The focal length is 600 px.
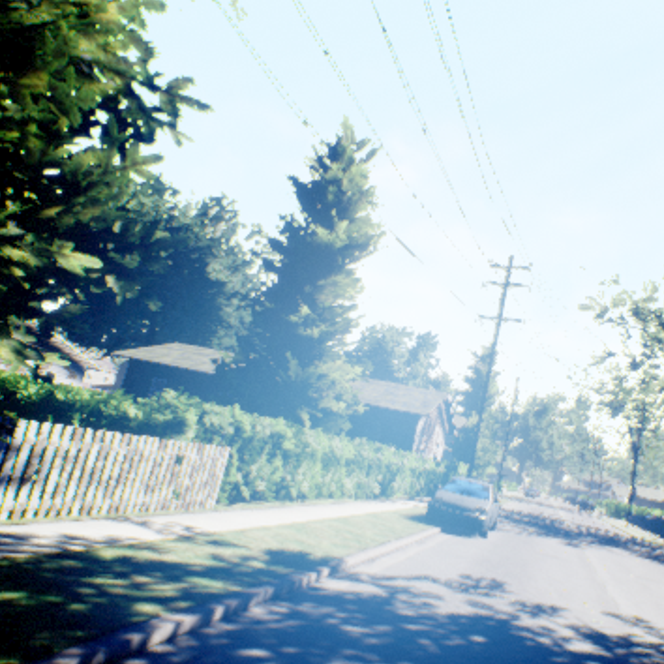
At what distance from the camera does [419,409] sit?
114ft

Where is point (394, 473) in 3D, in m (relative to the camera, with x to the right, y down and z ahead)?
(3.02, 6.57, 27.35)

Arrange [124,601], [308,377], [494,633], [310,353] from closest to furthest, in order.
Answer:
[124,601]
[494,633]
[308,377]
[310,353]

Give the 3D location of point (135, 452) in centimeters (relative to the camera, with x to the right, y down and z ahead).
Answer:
(-301, 195, 1016)

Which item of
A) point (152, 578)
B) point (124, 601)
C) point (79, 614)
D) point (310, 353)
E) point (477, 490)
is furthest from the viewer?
point (310, 353)

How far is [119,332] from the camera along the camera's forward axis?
205ft

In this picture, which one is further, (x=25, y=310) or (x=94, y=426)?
(x=94, y=426)

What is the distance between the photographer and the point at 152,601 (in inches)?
225

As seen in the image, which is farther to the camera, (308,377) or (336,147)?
(336,147)

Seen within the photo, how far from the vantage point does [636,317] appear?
142 feet

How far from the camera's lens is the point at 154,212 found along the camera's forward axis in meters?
54.9

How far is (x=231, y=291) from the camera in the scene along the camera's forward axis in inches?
2268

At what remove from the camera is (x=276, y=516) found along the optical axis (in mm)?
12851

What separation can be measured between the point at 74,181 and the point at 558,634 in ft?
25.0

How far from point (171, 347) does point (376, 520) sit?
3291 cm

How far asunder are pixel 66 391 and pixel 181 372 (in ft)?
99.2

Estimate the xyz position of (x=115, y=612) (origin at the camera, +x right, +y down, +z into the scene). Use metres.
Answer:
(-1.72, 2.32, 5.25)

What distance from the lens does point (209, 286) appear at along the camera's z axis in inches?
2287

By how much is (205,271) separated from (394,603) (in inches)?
2055

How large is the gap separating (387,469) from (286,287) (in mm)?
12841

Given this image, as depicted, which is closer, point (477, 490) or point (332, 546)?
point (332, 546)

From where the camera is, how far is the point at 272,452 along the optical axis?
15.5 meters

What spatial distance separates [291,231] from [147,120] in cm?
2784
